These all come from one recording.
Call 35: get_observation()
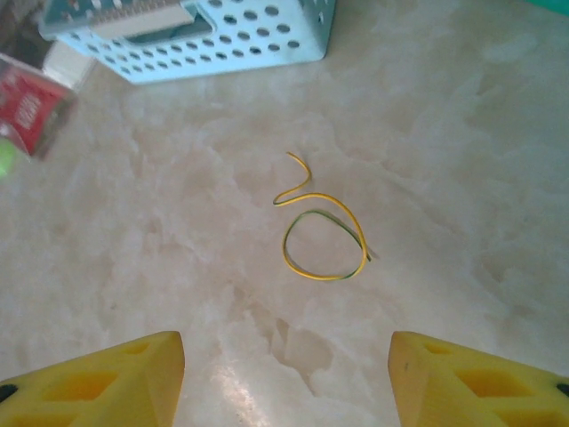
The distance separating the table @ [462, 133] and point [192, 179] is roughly 7.3 inches.
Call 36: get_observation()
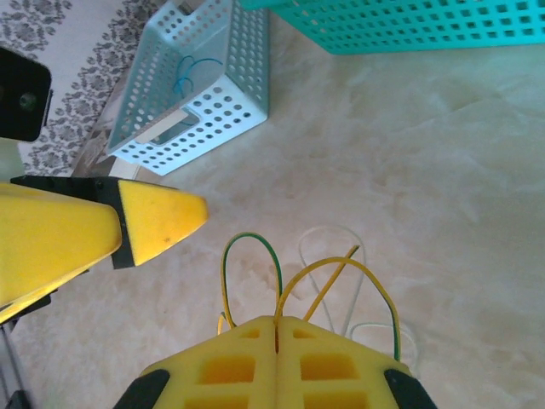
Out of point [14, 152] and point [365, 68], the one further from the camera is point [365, 68].
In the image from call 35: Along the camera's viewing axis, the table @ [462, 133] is 7.5 inches out.
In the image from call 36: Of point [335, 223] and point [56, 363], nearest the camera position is point [335, 223].
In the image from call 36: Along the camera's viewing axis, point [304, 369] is 2.7 inches out.
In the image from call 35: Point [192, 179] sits 10.5 inches from the camera.
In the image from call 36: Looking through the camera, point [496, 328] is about 7.2 inches away.
